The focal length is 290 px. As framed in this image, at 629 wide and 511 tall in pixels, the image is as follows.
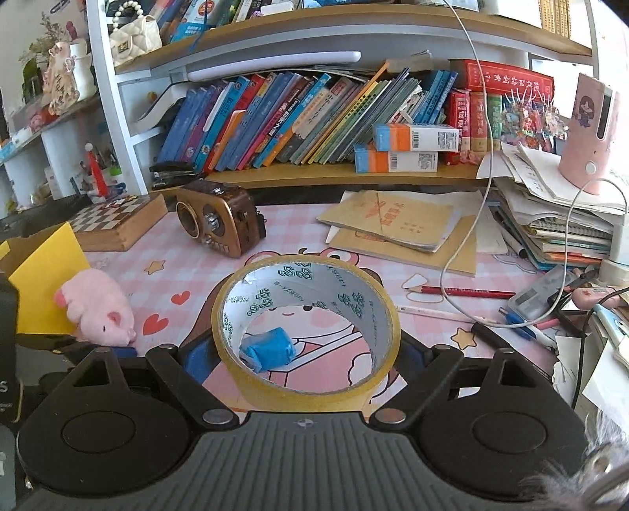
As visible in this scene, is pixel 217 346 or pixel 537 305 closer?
pixel 217 346

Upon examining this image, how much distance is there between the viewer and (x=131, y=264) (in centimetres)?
41.4

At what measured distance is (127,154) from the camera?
505 millimetres

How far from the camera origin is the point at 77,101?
433mm

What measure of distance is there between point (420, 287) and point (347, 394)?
234 millimetres

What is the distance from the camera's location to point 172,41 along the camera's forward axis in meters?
0.405

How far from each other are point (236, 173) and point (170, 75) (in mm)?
416

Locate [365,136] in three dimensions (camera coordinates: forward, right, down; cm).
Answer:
(49.7, 11.4, -22.8)

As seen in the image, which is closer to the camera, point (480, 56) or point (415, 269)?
point (415, 269)

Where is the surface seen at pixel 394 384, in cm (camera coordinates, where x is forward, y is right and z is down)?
(21.3, 7.3, 9.9)

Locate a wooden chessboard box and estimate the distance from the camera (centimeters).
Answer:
(118, 226), 43.6 centimeters

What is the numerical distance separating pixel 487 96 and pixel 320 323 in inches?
21.63

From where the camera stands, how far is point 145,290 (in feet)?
1.169

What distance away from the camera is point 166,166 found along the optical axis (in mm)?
564

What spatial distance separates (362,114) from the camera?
47.7 centimetres

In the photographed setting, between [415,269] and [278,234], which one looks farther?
[278,234]

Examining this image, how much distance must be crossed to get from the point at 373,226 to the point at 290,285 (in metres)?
0.268

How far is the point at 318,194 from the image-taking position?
53.0cm
